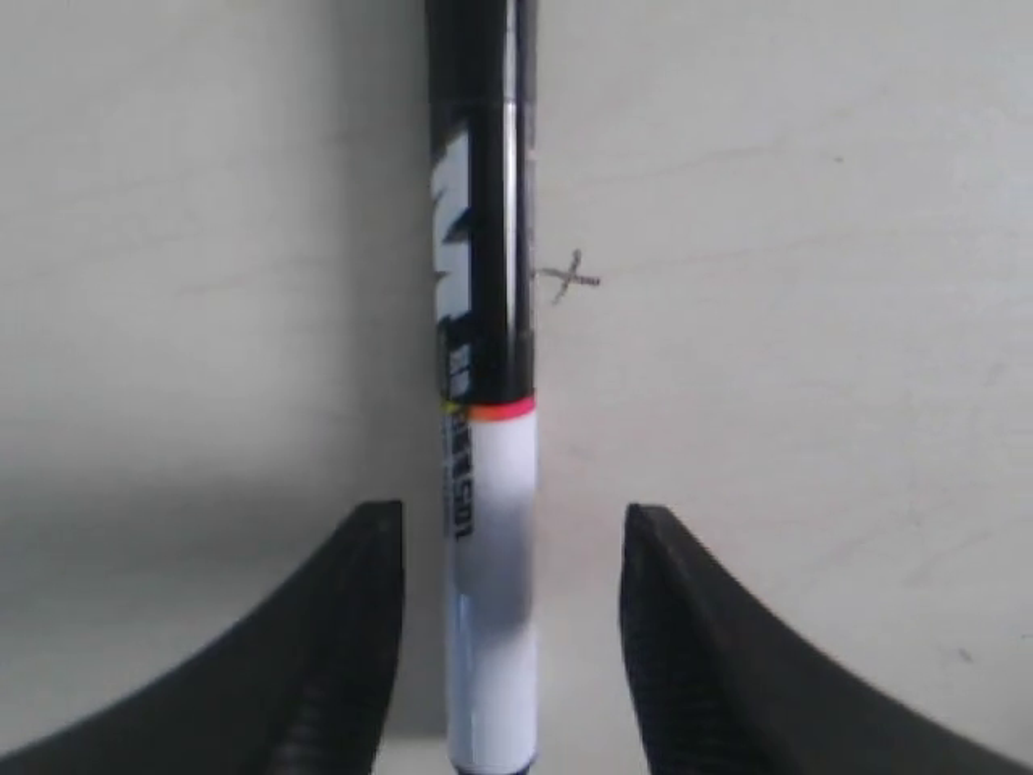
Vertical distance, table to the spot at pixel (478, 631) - 1.7 cm
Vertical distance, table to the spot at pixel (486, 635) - 1.8 cm
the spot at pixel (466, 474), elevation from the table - 1.6 cm
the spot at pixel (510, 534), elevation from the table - 1.6 cm
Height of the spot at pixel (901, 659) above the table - 0.0 cm
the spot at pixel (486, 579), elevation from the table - 1.7 cm
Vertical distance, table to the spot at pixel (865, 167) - 0.0 cm
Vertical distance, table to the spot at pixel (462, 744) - 1.7 cm
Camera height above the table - 12.2 cm
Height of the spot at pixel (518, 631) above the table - 1.6 cm
